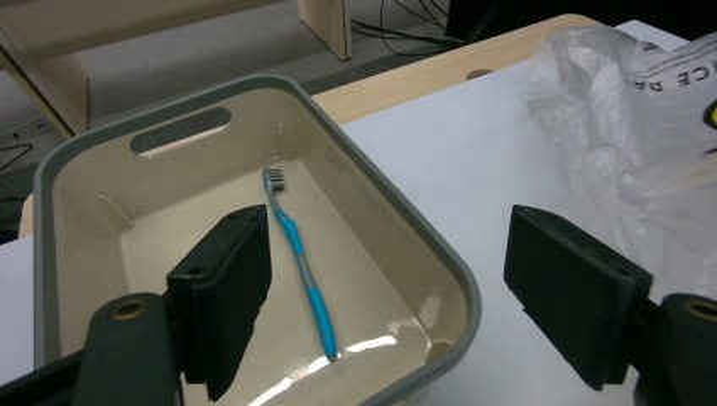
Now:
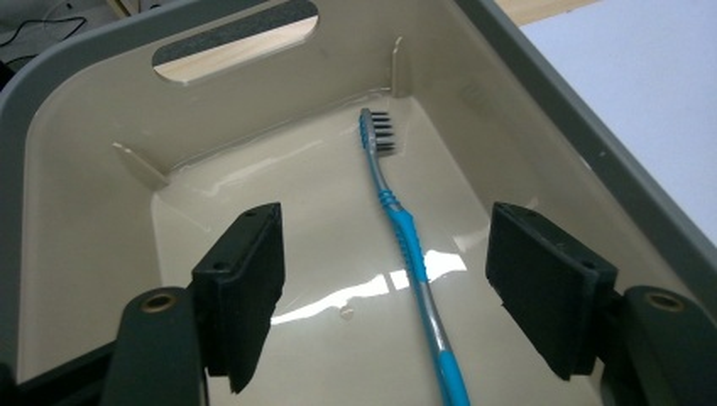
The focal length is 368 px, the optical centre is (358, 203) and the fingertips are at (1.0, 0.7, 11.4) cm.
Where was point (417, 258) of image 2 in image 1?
[297, 244]
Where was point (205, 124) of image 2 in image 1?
[161, 184]
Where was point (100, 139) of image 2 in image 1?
[91, 193]
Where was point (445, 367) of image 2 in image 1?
[312, 294]
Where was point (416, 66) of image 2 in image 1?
[295, 141]
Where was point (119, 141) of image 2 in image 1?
[103, 194]
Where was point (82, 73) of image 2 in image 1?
[86, 152]
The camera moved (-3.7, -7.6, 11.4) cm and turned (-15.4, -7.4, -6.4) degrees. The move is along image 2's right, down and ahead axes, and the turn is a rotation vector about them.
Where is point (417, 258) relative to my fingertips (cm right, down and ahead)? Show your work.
In image 1: (297, 244)
Lens distortion: small
Without the rotation = (297, 244) rotated by (15.4, 7.4, 6.4) degrees = (346, 140)
Shift in y = 140 − 258 = -118 px
Pixels from centre = 140 − 203 = -63 px
Depth = (focal length × move down − pixels from centre × move ahead) / shift = (368 × (-7.6) − (-63) × 11.4) / (-118) = (-2796.8 − (-718.2)) / (-118) = -2078.6 / (-118) = 17.6 cm
Right of the camera = (x − centre x) × depth / focal length = (417 − 358) × 17.6 / 368 = 2.8 cm
Down from the camera = (y − centre y) × depth / focal length = (258 − 203) × 17.6 / 368 = 2.6 cm
Offset = (right, down, depth) − fingertips = (2.8, 2.6, 17.6) − (1.0, 0.7, 11.4) = (1.8, 1.9, 6.2) cm
Is that point where the fingertips would close? no
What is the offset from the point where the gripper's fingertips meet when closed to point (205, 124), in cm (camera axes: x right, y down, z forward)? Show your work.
In image 1: (161, 184)
Lens distortion: small
Without the rotation = (161, 184) rotated by (15.4, 7.4, 6.4) degrees = (218, 65)
Shift in y = 65 − 124 = -59 px
Pixels from centre = 65 − 203 = -138 px
Depth = (focal length × move down − pixels from centre × move ahead) / shift = (368 × (-7.6) − (-138) × 11.4) / (-59) = (-2796.8 − (-1573.2)) / (-59) = -1223.6 / (-59) = 20.7 cm
Right of the camera = (x − centre x) × depth / focal length = (205 − 358) × 20.7 / 368 = -8.6 cm
Down from the camera = (y − centre y) × depth / focal length = (124 − 203) × 20.7 / 368 = -4.4 cm
Offset = (right, down, depth) − fingertips = (-8.6, -4.4, 20.7) − (1.0, 0.7, 11.4) = (-9.6, -5.1, 9.3) cm
Is that point where the fingertips would close? no
